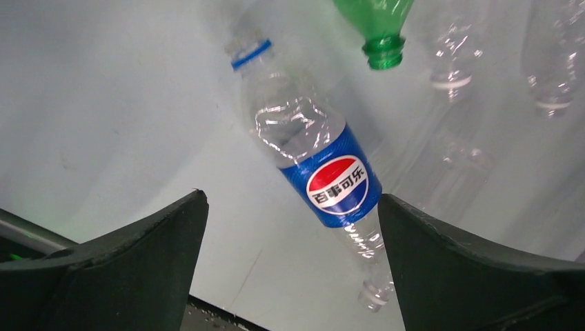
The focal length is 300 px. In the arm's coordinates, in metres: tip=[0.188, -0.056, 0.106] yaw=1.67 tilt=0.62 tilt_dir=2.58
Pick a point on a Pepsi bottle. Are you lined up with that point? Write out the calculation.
Pepsi bottle: at (336, 181)
Where the gripper would land if lowered vertically: (239, 141)
Gap right in the picture ≈ 0.061 m
Gap up in the picture ≈ -0.025 m
Picture right, in the arm's axes = (cos(yaw), sin(yaw)) = (cos(1.67), sin(1.67)) = (-0.099, 0.995)
Picture up, in the arm's axes = (-sin(yaw), cos(yaw)) = (-0.995, -0.099)
Move = gap right × picture right + gap up × picture up = 0.061 × (-0.099, 0.995) + (-0.025) × (-0.995, -0.099) = (0.019, 0.063) m
New position = tip + move = (0.188, -0.056) + (0.019, 0.063) = (0.207, 0.007) m
Length of the move = √(0.019² + 0.063²) = 0.066 m
Lined up (within 0.02 m)? 0.066 ≥ 0.02, so no
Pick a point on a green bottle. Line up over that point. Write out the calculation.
Green bottle: at (376, 17)
Where the gripper would land if lowered vertically: (239, 141)
Gap right in the picture ≈ 0.091 m
Gap up in the picture ≈ 0.089 m
Picture right, in the arm's axes = (cos(yaw), sin(yaw)) = (cos(1.67), sin(1.67)) = (-0.099, 0.995)
Picture up, in the arm's axes = (-sin(yaw), cos(yaw)) = (-0.995, -0.099)
Move = gap right × picture right + gap up × picture up = 0.091 × (-0.099, 0.995) + 0.089 × (-0.995, -0.099) = (-0.098, 0.082) m
New position = tip + move = (0.188, -0.056) + (-0.098, 0.082) = (0.090, 0.026) m
Length of the move = √((-0.098)² + 0.082²) = 0.128 m
Lined up already (within 0.02 m)? 0.128 ≥ 0.02, so no
